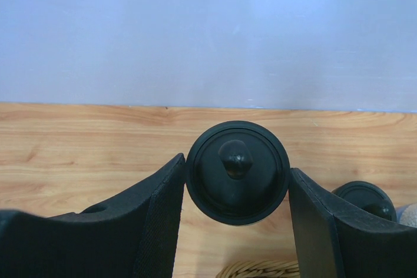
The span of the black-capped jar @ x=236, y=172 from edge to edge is five centimetres.
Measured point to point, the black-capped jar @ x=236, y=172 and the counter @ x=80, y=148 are thirty-four centimetres apart.
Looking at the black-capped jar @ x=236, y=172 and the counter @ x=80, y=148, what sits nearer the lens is the black-capped jar.
